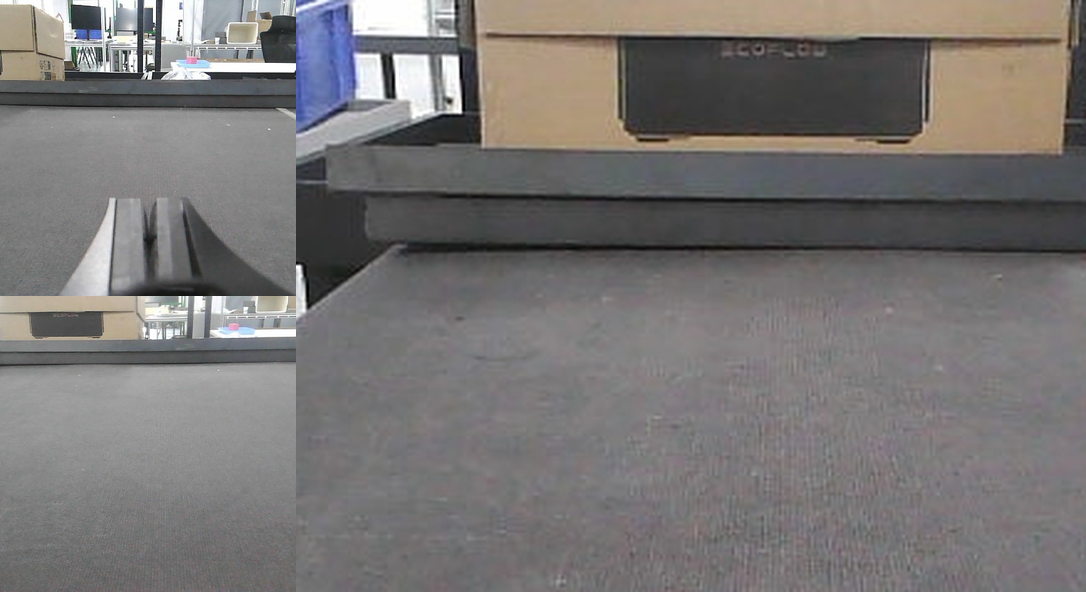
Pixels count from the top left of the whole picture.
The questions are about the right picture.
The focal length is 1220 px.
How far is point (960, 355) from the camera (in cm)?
71.6
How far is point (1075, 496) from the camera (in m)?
0.530
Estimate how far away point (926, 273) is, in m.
0.893
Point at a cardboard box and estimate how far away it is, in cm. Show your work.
Pixel: (769, 0)
Edge pixels: (474, 6), (1068, 9)
Size in pixels = √((1068 - 474)² + (9 - 6)²) = 594 px
Real size ≈ 46.7 cm
Distance from the camera = focal length · real size / size in pixels = 1220 · 46.7 / 594 = 95.9 cm
